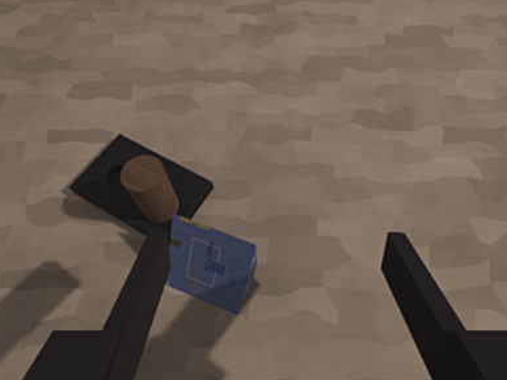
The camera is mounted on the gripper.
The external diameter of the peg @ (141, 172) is 2 cm.
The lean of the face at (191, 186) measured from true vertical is 90°.
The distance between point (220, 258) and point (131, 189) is 6 cm.
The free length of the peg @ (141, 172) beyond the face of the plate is 4 cm.
